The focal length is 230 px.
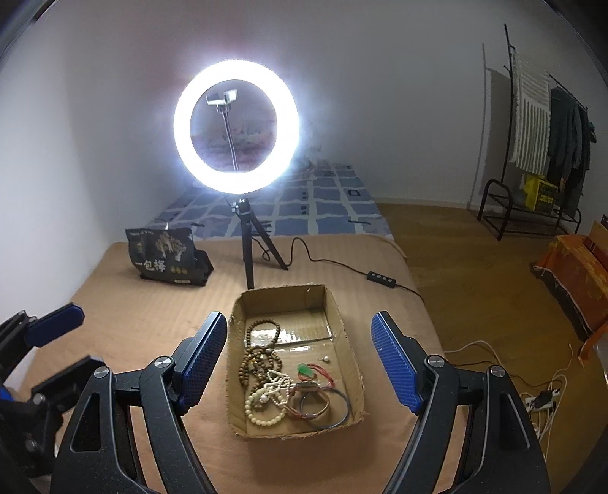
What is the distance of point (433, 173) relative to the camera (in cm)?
154.6

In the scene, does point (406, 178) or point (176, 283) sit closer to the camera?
point (176, 283)

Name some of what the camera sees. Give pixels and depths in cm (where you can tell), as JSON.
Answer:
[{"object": "dark wooden bead strand", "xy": [258, 350]}, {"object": "tan ribbed bedcover", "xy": [125, 323], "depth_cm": 40.8}, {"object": "dark printed bag", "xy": [167, 260], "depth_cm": 50.4}, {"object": "pale bead necklace", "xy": [266, 403]}, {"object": "tripod", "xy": [247, 237], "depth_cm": 47.9}, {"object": "shallow cardboard box", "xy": [340, 331], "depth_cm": 34.7}]

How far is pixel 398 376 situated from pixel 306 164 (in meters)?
1.174

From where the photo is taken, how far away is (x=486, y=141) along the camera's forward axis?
4.269 ft

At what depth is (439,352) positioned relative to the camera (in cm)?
34.5

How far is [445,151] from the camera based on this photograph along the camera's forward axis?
56.28 inches

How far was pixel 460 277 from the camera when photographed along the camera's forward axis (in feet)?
3.203

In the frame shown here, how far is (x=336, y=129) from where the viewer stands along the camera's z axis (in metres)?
1.438

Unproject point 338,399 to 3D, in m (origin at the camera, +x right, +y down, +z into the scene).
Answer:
(0.056, 0.213, 0.287)

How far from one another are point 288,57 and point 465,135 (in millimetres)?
1433

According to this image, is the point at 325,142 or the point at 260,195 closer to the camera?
the point at 260,195

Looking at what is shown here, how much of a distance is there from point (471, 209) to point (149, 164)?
2.334 m

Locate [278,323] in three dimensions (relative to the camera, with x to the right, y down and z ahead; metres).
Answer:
(-0.039, 0.131, 0.417)

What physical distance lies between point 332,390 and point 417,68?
1.862 m

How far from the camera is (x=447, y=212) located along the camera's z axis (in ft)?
5.189

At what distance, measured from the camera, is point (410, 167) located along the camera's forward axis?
1.544 m

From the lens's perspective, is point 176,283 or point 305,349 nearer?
point 305,349
